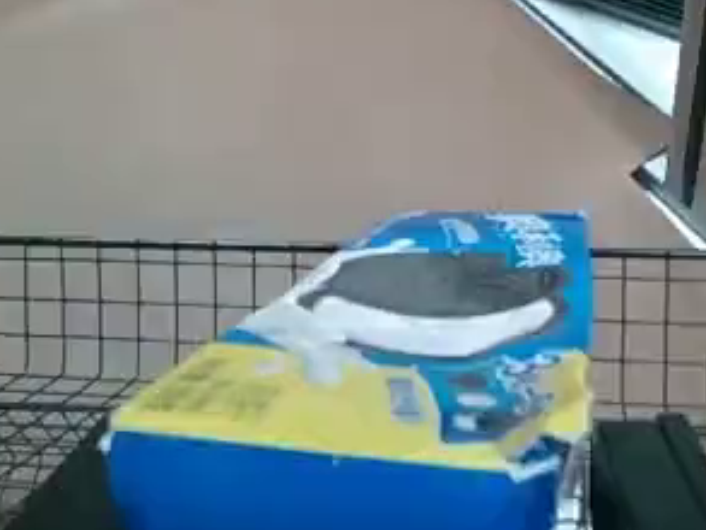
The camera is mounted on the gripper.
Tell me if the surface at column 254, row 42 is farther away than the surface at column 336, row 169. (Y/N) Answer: Y.
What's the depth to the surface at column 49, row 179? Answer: 581 millimetres.
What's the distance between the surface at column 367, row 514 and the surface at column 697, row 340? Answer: 366 millimetres or so.
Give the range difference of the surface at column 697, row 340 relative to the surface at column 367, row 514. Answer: 327 millimetres.
